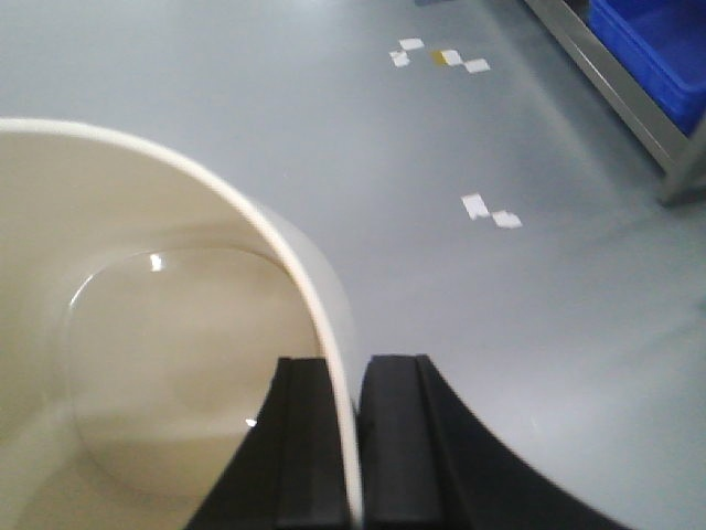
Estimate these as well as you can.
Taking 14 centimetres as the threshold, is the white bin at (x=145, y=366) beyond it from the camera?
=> yes
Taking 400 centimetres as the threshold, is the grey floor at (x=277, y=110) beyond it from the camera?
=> no
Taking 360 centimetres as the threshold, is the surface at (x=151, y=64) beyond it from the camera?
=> no
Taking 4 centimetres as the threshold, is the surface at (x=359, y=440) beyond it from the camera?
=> yes
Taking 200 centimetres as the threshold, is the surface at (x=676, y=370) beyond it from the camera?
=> no
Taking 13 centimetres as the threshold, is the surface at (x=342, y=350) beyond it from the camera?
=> no
